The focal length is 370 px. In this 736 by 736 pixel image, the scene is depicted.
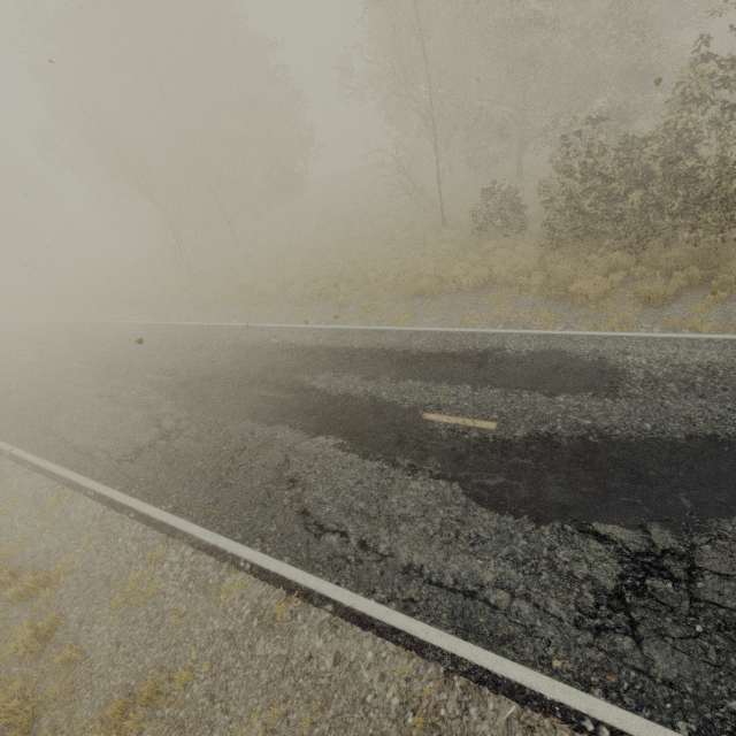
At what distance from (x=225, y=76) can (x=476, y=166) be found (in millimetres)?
16562

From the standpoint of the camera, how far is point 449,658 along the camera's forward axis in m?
4.45

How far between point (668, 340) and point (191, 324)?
16092 mm

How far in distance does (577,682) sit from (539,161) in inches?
1111

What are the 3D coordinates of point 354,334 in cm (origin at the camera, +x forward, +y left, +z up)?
(1152, 41, 106)

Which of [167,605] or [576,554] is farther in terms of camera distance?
[167,605]

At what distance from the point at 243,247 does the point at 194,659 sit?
2362 centimetres

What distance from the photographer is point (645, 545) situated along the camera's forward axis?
480 cm

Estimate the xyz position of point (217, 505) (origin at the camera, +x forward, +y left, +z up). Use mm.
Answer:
(7180, 2928, -2681)

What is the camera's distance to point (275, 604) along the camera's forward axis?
5387 mm

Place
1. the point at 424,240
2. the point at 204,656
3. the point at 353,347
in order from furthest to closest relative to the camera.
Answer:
1. the point at 424,240
2. the point at 353,347
3. the point at 204,656

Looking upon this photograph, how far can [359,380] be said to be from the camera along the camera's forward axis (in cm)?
930

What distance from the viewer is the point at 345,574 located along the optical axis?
5.52m

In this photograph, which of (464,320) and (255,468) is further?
(464,320)

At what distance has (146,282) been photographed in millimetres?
23250

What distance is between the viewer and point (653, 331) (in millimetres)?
8484

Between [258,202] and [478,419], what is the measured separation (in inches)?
1075

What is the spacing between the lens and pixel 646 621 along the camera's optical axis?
166 inches

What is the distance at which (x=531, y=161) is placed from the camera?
25688 mm

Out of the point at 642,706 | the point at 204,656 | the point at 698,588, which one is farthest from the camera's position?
the point at 204,656

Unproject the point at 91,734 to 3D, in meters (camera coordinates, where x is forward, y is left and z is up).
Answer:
(4.80, 3.61, -4.78)

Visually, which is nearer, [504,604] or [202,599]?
[504,604]

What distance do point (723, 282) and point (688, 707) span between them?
9614 millimetres
